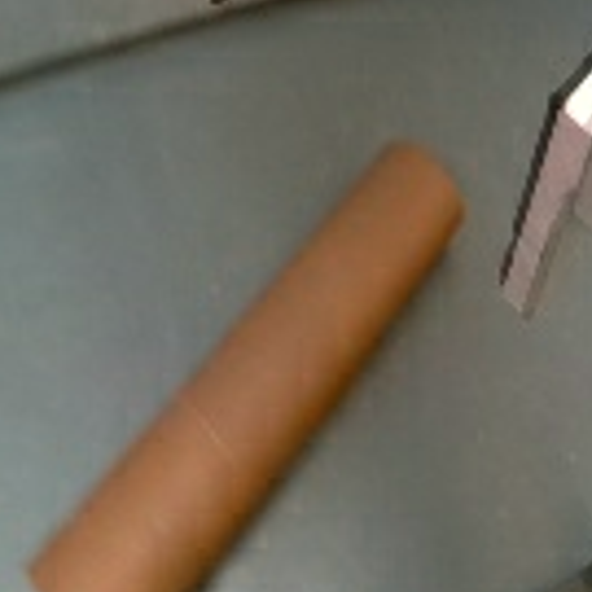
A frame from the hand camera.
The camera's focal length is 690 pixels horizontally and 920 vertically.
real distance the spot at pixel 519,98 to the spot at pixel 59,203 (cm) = 18
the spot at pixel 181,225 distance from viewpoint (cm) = 25
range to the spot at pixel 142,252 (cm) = 24
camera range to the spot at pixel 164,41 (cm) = 29
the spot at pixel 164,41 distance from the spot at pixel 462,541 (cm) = 19
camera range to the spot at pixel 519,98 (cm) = 27
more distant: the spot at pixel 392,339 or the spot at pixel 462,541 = spot at pixel 392,339
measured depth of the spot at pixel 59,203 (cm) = 26
